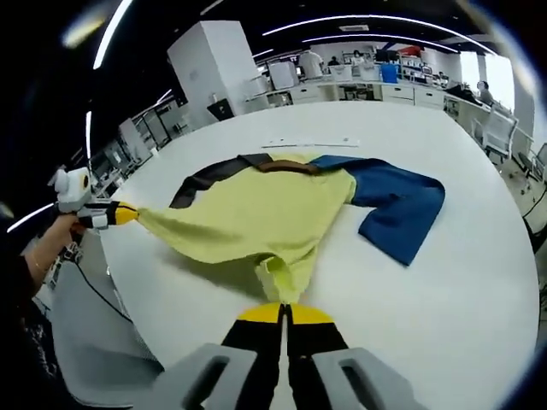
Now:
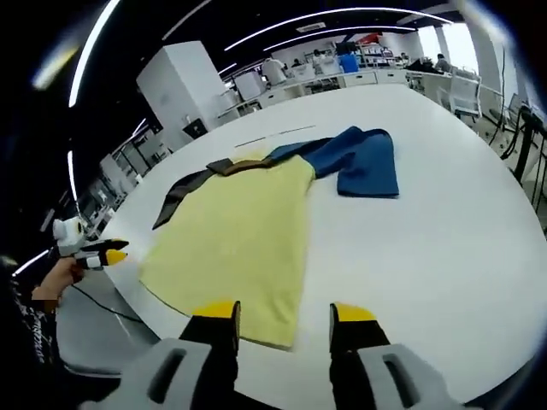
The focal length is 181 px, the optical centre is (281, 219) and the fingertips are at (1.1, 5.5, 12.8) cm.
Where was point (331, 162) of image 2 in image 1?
[373, 194]
